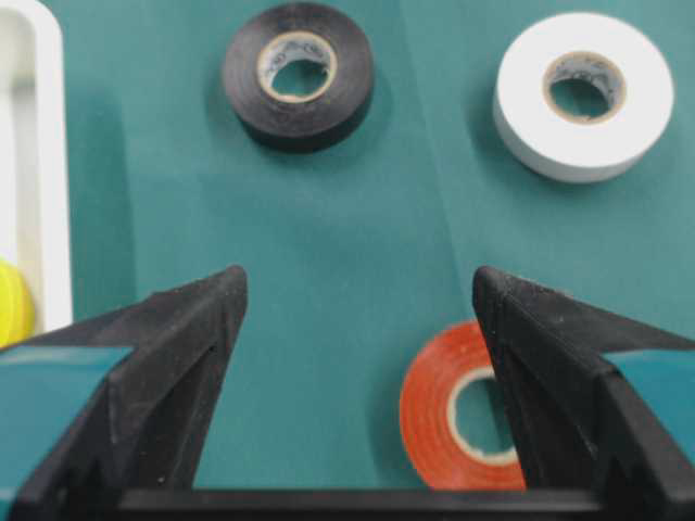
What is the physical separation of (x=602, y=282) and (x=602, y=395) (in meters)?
0.220

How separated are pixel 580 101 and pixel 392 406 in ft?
0.544

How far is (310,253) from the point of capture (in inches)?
12.18

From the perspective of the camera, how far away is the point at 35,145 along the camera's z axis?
333mm

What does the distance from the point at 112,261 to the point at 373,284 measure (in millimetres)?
119

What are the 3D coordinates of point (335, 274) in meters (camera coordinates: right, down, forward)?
(-0.001, 0.008, 0.306)

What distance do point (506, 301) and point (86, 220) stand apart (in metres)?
0.240

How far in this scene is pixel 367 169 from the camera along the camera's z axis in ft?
1.048

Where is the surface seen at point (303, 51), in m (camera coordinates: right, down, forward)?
(-0.016, -0.097, 0.329)

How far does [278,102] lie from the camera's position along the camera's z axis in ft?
1.023

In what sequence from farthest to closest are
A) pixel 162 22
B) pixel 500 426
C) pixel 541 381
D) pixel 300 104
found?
pixel 162 22 > pixel 300 104 > pixel 500 426 > pixel 541 381

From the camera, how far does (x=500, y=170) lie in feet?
1.033

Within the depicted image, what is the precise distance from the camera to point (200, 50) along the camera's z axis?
344 mm

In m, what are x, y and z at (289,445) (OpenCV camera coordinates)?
(-0.020, 0.079, 0.286)

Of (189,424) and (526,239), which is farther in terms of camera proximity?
(526,239)

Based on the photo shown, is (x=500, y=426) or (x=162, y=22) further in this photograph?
(x=162, y=22)

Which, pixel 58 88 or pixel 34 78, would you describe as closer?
pixel 58 88

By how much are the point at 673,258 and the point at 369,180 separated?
13.7 centimetres

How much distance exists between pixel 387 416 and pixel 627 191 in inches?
5.75

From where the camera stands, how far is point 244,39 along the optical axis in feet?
1.057

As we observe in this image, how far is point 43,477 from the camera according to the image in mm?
90

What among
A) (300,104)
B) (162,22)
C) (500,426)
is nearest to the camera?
(500,426)

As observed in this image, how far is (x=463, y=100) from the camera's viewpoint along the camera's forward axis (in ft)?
1.071
